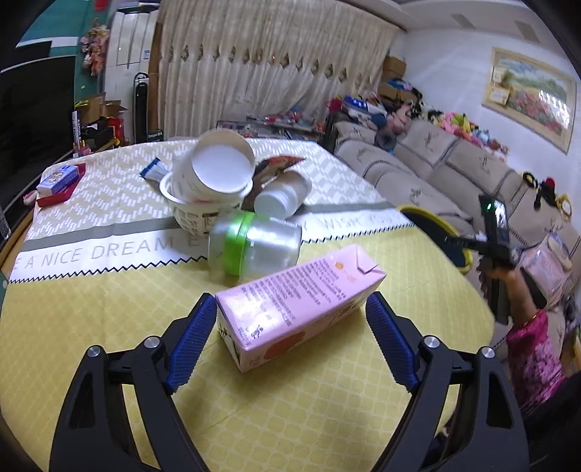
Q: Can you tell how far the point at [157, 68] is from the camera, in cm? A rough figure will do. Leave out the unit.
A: 165
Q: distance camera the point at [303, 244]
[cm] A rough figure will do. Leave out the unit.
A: 24
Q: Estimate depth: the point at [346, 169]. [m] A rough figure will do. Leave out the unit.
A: 0.43
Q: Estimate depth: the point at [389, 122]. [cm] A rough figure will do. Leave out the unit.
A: 203
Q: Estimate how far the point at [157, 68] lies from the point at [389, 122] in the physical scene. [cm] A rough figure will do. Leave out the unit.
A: 272
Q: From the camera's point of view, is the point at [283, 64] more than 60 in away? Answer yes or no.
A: yes
